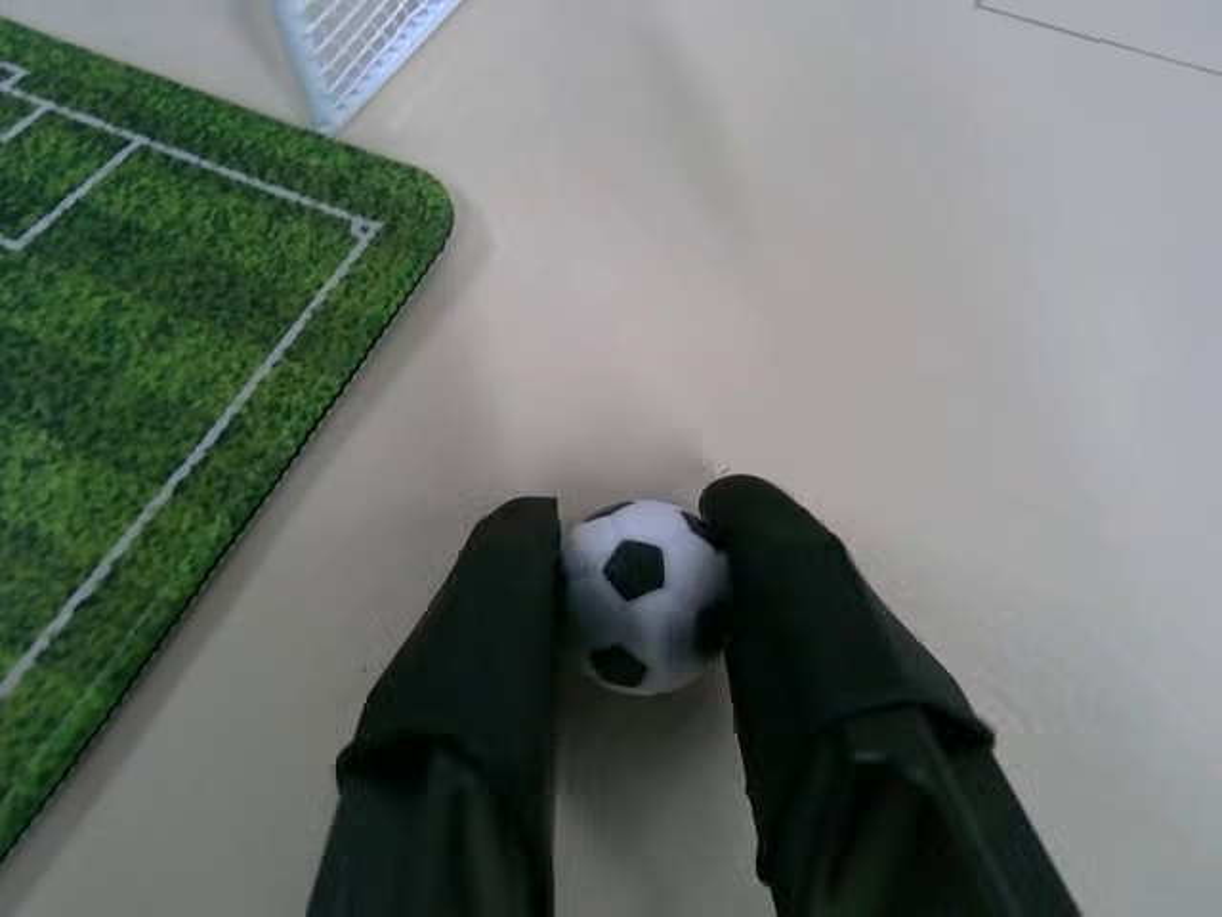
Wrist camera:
Looking through the camera, the ball @ 646,572 is about 0.079 meters away.
A grasp on the ball @ 646,572 requires a jaw opening of about 0.017 meters.
